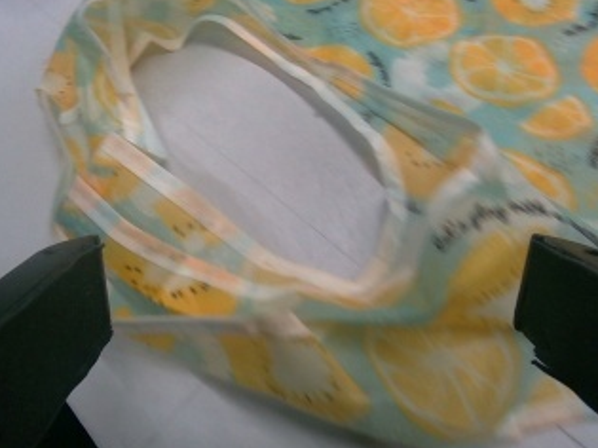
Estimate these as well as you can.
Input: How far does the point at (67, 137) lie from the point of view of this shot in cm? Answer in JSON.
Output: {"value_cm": 19.2}
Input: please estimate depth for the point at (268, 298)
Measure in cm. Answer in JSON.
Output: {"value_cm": 13.4}
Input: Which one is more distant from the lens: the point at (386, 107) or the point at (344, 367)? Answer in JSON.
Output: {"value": "point at (386, 107)"}
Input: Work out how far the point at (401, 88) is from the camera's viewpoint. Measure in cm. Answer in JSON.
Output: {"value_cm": 20.0}
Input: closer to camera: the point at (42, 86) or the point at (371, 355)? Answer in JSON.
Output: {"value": "point at (371, 355)"}
